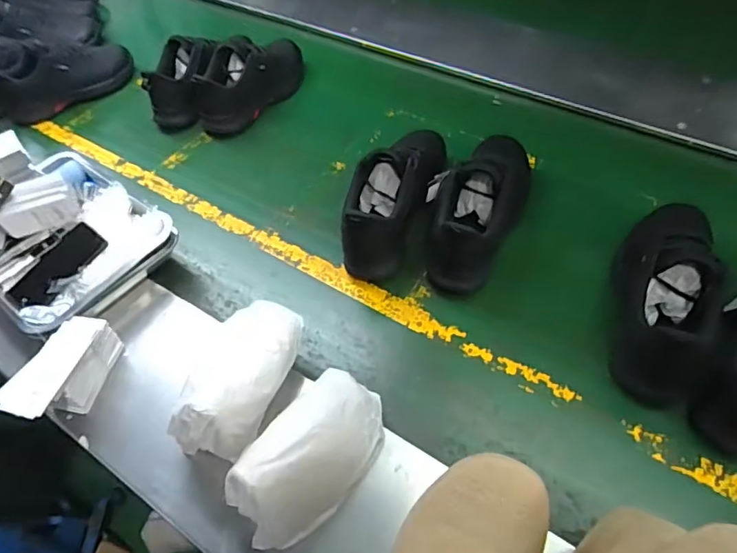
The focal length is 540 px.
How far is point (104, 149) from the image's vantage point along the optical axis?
1109 millimetres

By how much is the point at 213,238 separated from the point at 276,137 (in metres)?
0.302

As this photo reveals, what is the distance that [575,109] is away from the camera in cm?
112.0

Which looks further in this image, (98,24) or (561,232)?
(98,24)

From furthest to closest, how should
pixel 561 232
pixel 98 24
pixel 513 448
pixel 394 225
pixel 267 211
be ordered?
pixel 98 24
pixel 267 211
pixel 561 232
pixel 394 225
pixel 513 448

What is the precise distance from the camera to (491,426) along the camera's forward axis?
70.9 cm

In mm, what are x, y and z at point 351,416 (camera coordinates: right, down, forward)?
(-21, 169, 646)

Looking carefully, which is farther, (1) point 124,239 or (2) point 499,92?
(2) point 499,92

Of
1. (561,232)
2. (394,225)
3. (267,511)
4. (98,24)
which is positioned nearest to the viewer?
(267,511)

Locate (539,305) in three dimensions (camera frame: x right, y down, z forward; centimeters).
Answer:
(26.8, 4.5, 84.1)

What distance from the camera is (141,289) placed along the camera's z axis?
876 mm

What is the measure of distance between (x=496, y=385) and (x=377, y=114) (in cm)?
65.1

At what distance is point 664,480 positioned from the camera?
2.173 feet

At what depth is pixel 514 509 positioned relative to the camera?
40.9cm

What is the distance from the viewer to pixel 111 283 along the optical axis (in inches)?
31.83

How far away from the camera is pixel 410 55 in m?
1.260

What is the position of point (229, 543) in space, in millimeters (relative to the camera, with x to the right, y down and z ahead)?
(-161, 310, 625)

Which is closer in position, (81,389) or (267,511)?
(267,511)

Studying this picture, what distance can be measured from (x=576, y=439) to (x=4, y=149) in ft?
3.181

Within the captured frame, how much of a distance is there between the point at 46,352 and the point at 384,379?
45.1cm

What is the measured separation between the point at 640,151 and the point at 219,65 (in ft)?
2.790

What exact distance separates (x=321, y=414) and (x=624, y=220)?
2.093 ft

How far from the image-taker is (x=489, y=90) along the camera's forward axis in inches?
46.09
